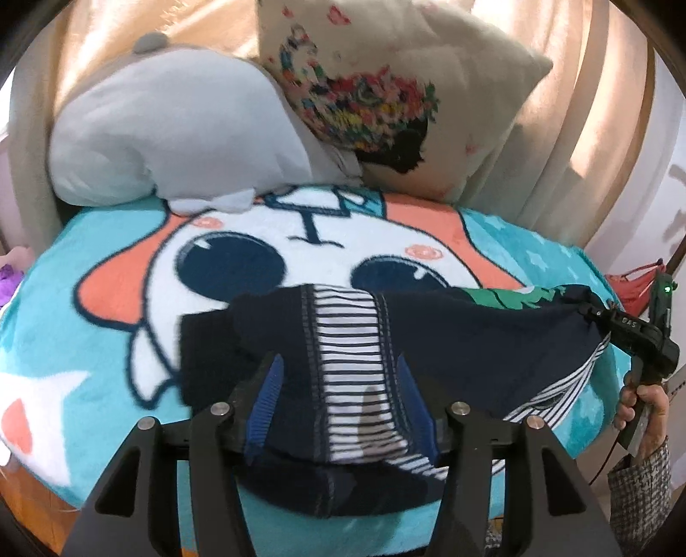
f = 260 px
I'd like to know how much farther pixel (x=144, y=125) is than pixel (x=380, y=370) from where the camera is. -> 2.6 centimeters
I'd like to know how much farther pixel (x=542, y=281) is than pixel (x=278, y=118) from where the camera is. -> 8.2 centimeters
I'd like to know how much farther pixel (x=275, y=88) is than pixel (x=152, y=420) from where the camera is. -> 16.6 centimeters
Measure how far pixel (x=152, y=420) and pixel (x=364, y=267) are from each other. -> 21.6 centimeters
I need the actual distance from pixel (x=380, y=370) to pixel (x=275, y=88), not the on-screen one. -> 30.1 centimeters
